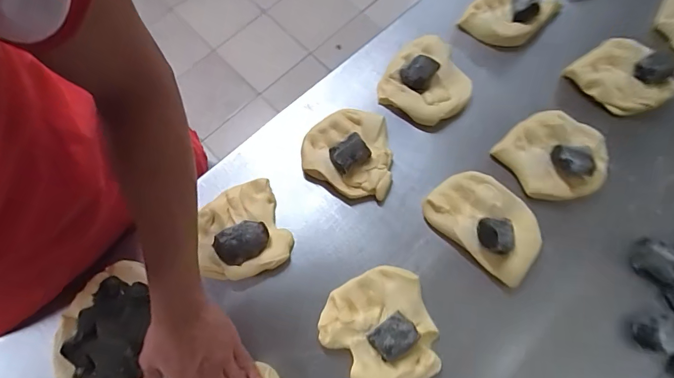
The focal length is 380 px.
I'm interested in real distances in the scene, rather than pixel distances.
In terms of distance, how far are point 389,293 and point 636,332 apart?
318mm

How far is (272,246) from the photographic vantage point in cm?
50.6

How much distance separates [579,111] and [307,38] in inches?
48.66

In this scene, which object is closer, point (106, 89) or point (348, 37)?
point (106, 89)

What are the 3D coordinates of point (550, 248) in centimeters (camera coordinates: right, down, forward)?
(30.8, 8.5, 54.9)

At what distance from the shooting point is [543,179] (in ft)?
1.72

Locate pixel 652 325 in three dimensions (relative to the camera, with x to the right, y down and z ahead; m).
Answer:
(0.388, 0.169, 0.470)

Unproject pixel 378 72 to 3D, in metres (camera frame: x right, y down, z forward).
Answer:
(0.066, -0.187, 0.612)

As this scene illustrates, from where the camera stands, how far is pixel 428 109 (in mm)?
574

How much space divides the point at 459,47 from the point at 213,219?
1.570 ft

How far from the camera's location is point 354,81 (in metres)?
0.61

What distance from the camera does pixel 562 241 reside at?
21.40 inches

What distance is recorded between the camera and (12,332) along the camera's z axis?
0.50 meters

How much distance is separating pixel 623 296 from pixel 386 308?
326 mm

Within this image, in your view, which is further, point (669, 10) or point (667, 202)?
point (669, 10)

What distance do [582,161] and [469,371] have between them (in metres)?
0.35

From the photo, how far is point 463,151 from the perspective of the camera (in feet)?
1.95

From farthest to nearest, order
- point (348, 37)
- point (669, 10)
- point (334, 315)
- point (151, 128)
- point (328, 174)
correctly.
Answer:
point (348, 37), point (669, 10), point (328, 174), point (334, 315), point (151, 128)

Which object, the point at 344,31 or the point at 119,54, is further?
the point at 344,31

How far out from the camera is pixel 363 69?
0.62 meters

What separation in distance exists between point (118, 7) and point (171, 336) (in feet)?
1.07

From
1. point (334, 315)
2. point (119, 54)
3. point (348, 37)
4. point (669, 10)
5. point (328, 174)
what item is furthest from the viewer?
point (348, 37)

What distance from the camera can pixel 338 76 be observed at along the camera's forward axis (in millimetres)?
617
